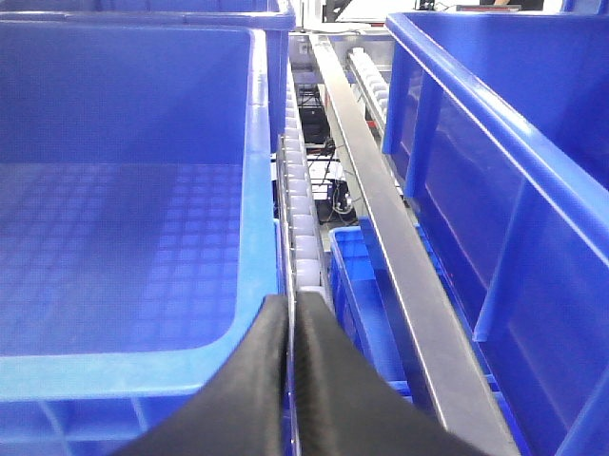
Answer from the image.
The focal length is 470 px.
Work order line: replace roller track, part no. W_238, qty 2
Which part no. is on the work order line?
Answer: W_238
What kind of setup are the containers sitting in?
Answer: They look to be sitting in a rack with metal rails and roller tracks.
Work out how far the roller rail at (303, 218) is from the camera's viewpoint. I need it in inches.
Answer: 19.9 inches
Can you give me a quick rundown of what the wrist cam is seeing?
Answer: The view looks along a rack between two blue plastic bins, one on the left and one on the right. Metal rails and strips of pale rollers run between them, with more blue plastic visible lower down. A dark, blurry gripper part pokes in at the bottom edge.
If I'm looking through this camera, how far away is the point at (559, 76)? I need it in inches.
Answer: 22.1 inches
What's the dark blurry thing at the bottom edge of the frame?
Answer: It looks like part of the robot's own gripper.
